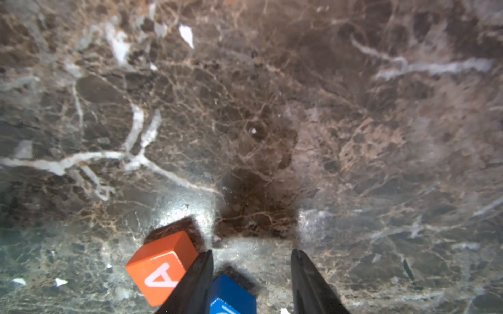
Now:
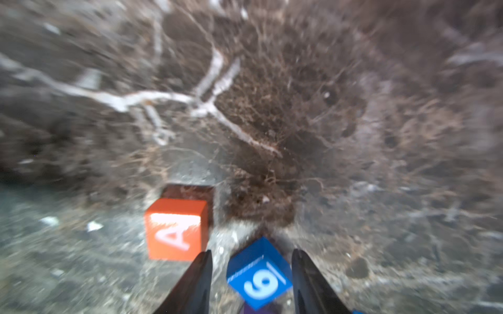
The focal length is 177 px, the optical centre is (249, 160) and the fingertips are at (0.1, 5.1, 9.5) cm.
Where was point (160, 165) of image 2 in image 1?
[108, 219]
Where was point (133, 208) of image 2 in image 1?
[92, 261]
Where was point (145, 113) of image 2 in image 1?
[82, 173]
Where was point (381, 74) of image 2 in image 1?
[305, 102]
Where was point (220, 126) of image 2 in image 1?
[155, 175]
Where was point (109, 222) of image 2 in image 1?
[73, 277]
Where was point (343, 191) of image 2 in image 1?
[293, 221]
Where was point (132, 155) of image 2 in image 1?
[79, 213]
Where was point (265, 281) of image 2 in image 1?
out of view
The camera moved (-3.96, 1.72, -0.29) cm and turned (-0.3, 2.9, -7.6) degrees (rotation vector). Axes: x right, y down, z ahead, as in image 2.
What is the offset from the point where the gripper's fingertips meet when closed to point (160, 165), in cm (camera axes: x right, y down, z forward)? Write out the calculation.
Same point in image 1: (108, 219)
Lens distortion: small
With the camera's turn undone = (108, 219) rotated by (0.3, -2.9, 7.6) degrees = (86, 200)
Parallax in x = 86 − 160 = -74 px
Pixels from centre = 86 − 249 = -163 px
Depth = (focal length × move right − pixels from centre × move ahead) / parallax = (177 × (-3.96) − (-163) × (-0.29)) / (-74) = (-700.92 − 47.27) / (-74) = -748.19 / (-74) = 10.1 cm
Right of the camera = (x − centre x) × depth / focal length = (160 − 249) × 10.1 / 177 = -5.1 cm
Down from the camera = (y − centre y) × depth / focal length = (165 − 160) × 10.1 / 177 = 0.3 cm
From the fingertips = (right, down, depth) − fingertips = (-5.1, 0.3, 10.1) − (0.1, 5.1, 9.5) = (-5.2, -4.8, 0.6) cm
If I closed now, would that point be between the fingertips? no
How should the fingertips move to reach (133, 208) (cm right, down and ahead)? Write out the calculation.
Same point in image 1: (92, 261)
Lens distortion: small
With the camera's turn undone = (92, 261) rotated by (0.3, -2.9, 7.6) degrees = (63, 242)
Parallax in x = 63 − 133 = -70 px
Pixels from centre = 63 − 249 = -186 px
Depth = (focal length × move right − pixels from centre × move ahead) / parallax = (177 × (-3.96) − (-186) × (-0.29)) / (-70) = (-700.92 − 53.94) / (-70) = -754.86 / (-70) = 10.8 cm
Right of the camera ≈ -7.1 cm
Down from the camera ≈ 2.7 cm
From the fingertips = (right, down, depth) − fingertips = (-7.1, 2.7, 10.8) − (0.1, 5.1, 9.5) = (-7.2, -2.4, 1.3) cm
If I closed now, would that point be between the fingertips? no
